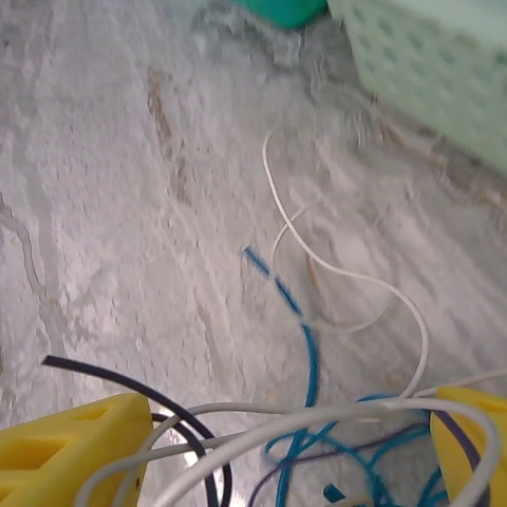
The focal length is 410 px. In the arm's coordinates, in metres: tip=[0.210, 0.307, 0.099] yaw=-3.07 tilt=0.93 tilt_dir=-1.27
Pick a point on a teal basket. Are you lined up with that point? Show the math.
Teal basket: pixel (288, 15)
Where the gripper would land if it went straight down: (351, 428)
Gap right in the picture ≈ -0.013 m
Gap up in the picture ≈ 0.221 m
Picture right, in the arm's axes = (cos(yaw), sin(yaw)) = (cos(-3.07), sin(-3.07)) = (-0.997, -0.072)
Picture up, in the arm's axes = (-sin(yaw), cos(yaw)) = (0.072, -0.997)
Move = gap right * picture right + gap up * picture up = -0.013 * (-0.997, -0.072) + 0.221 * (0.072, -0.997) = (0.029, -0.219) m
Goal = tip + move = (0.210, 0.307) + (0.029, -0.219) = (0.239, 0.088) m
Distance to move = sqrt(0.029^2 + (-0.219)^2) = 0.221 m
Lined up (within 0.02 m)? 0.221 >= 0.02, so no
